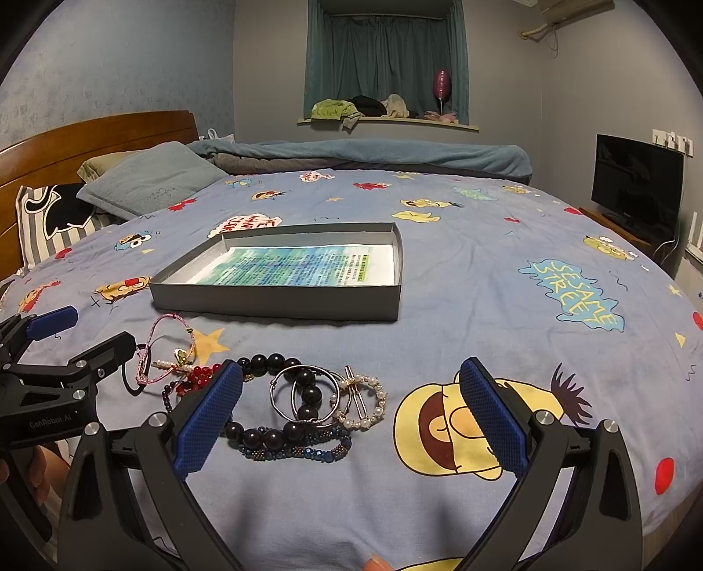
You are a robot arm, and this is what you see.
viewer distance to the spot at column 363, row 216 - 54 cm
measured depth of the spot at column 386, row 58 - 211 cm
3D distance between the spot at column 336, row 134 and the spot at column 363, row 216 - 203 cm
distance from camera to the spot at column 336, row 134 - 215 cm
camera proximity the spot at column 190, row 363 vs the spot at column 480, row 193 - the spot at column 190, row 363
the spot at column 359, row 403 camera distance - 18 cm
